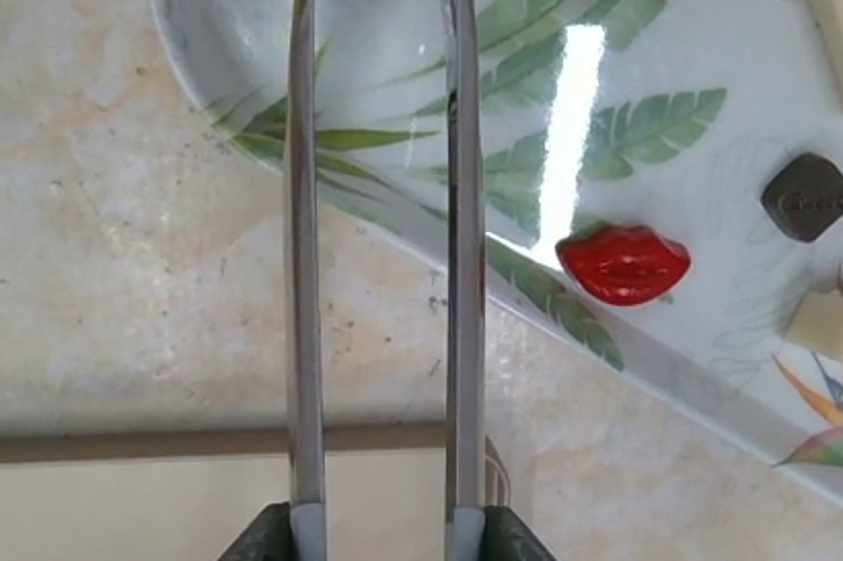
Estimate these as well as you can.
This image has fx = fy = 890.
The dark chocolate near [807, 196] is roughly 0.020 m across.
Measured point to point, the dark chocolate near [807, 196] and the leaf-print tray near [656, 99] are 0.046 m apart.
